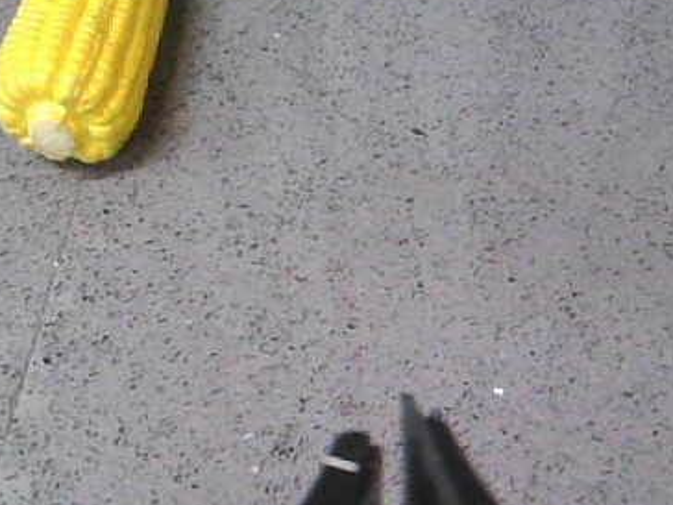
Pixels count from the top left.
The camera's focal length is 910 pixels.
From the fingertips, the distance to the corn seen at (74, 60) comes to 23.7 cm.
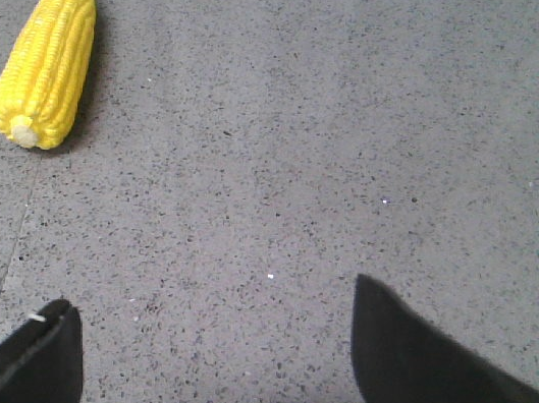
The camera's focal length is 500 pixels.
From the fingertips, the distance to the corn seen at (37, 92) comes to 23.6 cm.
